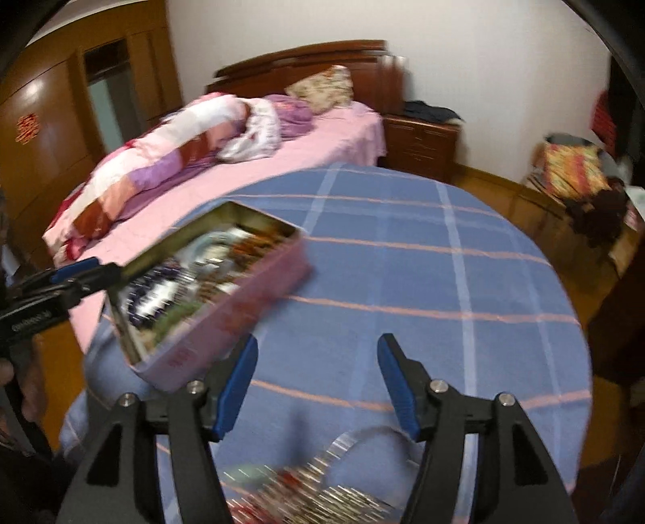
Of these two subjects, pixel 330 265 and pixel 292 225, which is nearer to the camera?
pixel 292 225

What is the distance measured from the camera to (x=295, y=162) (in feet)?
2.91

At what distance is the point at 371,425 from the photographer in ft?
0.49

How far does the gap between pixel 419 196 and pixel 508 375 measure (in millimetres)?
274

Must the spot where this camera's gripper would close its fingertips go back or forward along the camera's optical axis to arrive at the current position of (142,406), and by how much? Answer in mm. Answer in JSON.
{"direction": "back", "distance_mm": 68}

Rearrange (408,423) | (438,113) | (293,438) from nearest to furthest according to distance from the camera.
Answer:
(408,423)
(293,438)
(438,113)

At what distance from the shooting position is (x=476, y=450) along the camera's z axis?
0.375 feet

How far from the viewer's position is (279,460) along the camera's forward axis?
136 mm

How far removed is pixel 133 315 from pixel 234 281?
12.8 cm

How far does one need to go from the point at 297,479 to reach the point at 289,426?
42 mm

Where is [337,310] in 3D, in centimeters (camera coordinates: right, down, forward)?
(2.1, 3.2, 22.3)

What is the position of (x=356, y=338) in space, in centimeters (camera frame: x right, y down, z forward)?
(3.5, 5.2, 20.1)

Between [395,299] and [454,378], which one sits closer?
[454,378]

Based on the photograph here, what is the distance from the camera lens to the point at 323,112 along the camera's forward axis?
1408 mm

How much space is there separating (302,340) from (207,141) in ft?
3.35

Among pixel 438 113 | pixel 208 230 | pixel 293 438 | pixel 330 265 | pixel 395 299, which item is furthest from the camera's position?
pixel 438 113

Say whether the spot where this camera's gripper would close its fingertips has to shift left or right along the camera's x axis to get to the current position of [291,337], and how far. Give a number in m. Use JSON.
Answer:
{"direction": "left", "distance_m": 0.021}

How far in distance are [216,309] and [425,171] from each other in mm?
1741

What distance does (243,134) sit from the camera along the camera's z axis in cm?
98.8

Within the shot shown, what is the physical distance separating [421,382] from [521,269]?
25.3 cm

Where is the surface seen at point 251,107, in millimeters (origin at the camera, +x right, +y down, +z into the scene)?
(-317, -845, 1004)

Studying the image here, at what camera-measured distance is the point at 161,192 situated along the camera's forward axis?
843mm

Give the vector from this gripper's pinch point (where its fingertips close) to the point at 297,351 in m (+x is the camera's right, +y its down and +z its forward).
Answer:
(-0.015, 0.026, 0.069)

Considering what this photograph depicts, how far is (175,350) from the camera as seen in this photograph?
0.520 ft

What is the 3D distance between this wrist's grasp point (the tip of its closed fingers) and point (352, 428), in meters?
0.08

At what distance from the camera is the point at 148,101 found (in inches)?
72.10
